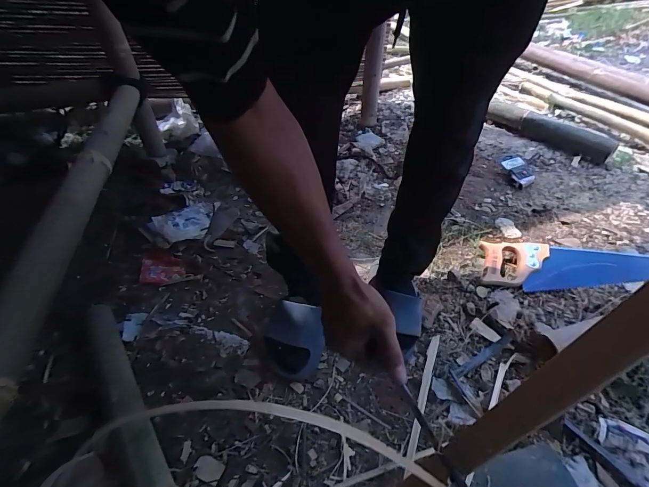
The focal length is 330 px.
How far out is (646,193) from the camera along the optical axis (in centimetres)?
104.8

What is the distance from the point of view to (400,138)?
1.318m

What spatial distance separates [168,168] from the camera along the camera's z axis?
3.844 ft

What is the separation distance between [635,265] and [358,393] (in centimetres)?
78.1

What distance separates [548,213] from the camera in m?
0.998

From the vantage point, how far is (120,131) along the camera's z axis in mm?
827

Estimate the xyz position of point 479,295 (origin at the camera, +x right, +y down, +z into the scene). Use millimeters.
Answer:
(369, 123, 783)

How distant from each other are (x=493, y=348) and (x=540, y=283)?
8.99 inches

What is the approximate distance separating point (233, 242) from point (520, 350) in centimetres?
75.4

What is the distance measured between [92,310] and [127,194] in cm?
53.5

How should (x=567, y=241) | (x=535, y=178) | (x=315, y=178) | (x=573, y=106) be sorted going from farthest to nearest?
(x=573, y=106) → (x=535, y=178) → (x=567, y=241) → (x=315, y=178)

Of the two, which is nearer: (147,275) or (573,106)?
(147,275)

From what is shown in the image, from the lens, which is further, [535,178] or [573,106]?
[573,106]

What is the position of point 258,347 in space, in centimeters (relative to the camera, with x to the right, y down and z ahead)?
(-14.4, 22.5, 71.7)

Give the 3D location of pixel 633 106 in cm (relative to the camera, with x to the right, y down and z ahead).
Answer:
(129.9, -57.4, 138.5)

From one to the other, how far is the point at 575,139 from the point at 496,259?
77.1cm

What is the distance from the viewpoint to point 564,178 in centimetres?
110.4

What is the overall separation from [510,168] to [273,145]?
3.399 feet

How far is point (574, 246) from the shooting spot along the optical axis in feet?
2.921

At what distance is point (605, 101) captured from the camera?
4.718ft

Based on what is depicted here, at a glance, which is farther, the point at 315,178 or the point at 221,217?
the point at 221,217

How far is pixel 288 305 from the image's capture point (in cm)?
67.6

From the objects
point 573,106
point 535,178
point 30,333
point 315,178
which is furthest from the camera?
point 573,106
